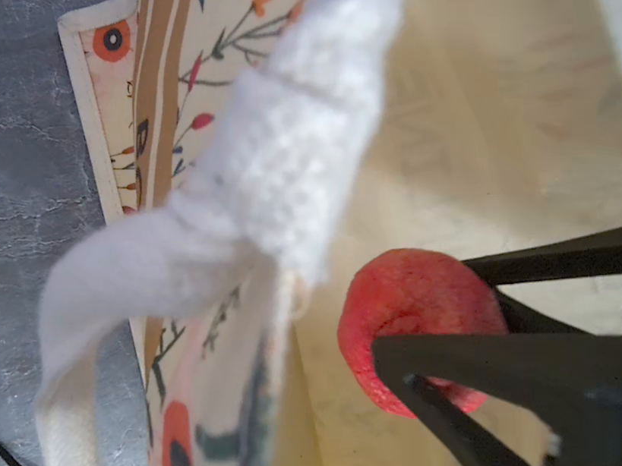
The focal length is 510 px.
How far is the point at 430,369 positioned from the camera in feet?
0.511

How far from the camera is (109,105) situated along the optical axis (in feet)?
0.995

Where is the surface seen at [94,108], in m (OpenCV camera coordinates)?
(-0.132, -0.071, 0.299)

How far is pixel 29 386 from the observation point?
10.74 inches

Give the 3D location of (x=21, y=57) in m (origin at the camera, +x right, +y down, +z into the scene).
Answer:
(-0.170, -0.097, 0.283)

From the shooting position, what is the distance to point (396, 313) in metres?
0.178

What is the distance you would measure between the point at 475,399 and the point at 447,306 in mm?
30

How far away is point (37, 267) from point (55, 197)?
1.60 inches

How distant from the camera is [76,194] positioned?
0.959ft

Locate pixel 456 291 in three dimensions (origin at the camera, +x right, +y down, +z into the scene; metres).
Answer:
(0.045, 0.019, 0.177)

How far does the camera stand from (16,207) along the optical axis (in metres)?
0.276

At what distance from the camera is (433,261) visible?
185mm

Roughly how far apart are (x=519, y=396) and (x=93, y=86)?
0.275 meters

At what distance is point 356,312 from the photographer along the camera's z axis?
0.185 m

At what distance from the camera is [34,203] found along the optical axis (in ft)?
0.920
